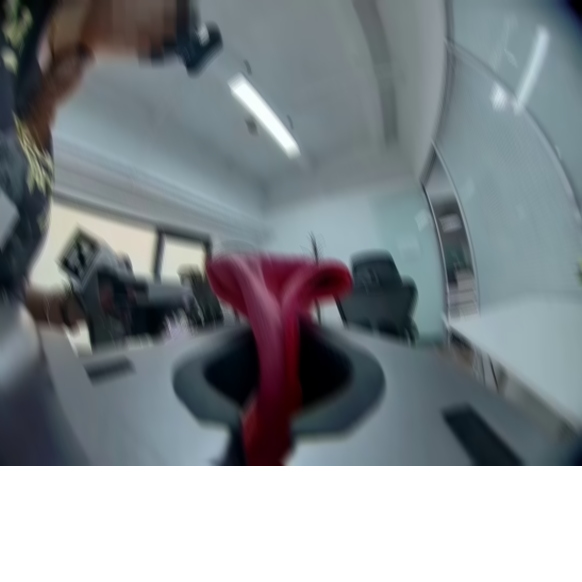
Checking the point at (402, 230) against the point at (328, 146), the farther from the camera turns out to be the point at (328, 146).
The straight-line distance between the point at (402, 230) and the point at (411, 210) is 0.4 m.
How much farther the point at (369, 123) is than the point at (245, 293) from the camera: 2.2 m.
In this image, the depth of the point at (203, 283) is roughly 1.9 m.
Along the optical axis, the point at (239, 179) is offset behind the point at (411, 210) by 1.1 m.
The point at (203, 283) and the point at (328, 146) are 3.2 m apart.
